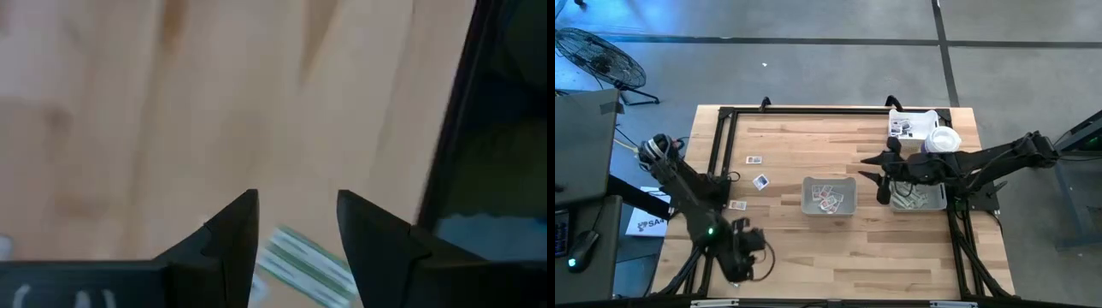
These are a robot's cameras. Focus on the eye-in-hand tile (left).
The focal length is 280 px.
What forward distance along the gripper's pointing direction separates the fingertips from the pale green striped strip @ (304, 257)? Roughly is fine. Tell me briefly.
Something like 9 cm.

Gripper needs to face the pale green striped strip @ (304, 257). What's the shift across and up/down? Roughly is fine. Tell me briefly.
1 cm right and 10 cm down should do it.

